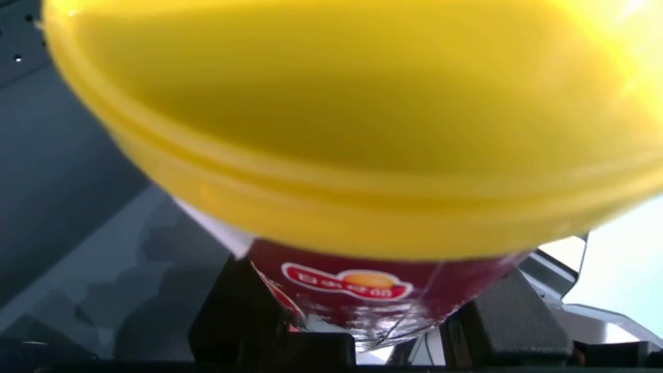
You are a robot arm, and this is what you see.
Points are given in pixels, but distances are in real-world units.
1. Now find how far pixel (186, 263) is from pixel (136, 244).
0.038 metres
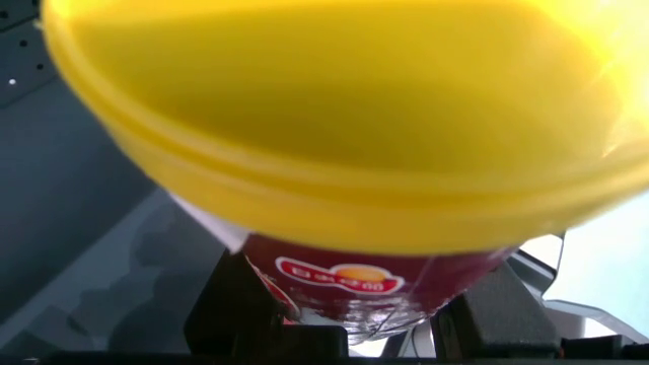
2. Now find how far pixel (13, 167) is from pixel (57, 116).
0.056 metres
